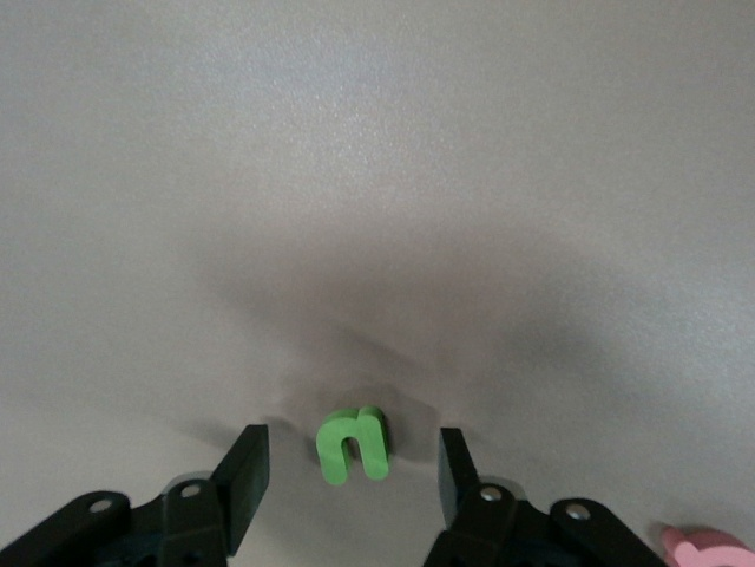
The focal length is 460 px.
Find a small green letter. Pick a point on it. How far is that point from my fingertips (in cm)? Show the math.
Where the fingertips would meet: pixel (352, 461), depth ≈ 16.4 cm
Small green letter: pixel (362, 424), depth ≈ 15.4 cm
Forward = object depth − fingertip depth = 15.4 − 16.4 = -1.0 cm
Right of the fingertips ≈ 0.4 cm
Down from the fingertips ≈ -1.6 cm
Distance = √(forward² + right² + down²) = √((-1.0)² + 0.4² + (-1.6)²) = 1.9 cm
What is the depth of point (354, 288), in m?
0.15
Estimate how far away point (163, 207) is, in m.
0.15
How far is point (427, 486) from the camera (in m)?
0.17
